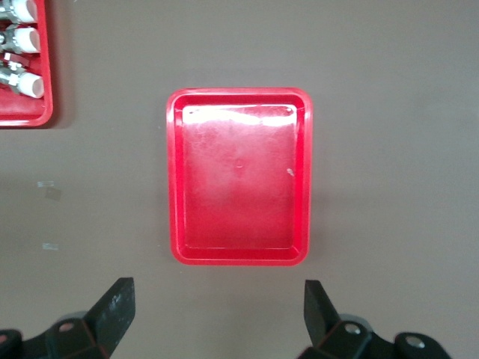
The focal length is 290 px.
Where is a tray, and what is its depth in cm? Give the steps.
Location: (239, 188)
Endpoints: (239, 88), (239, 265)
Apparent span = 265 - 88 = 177 px
True span: about 33.4 cm
Distance from the camera = focal length * true span / apparent span = 290 * 33.4 / 177 = 54.7 cm
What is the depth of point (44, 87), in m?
0.54
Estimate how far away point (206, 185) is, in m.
0.57
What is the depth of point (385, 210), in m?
0.57
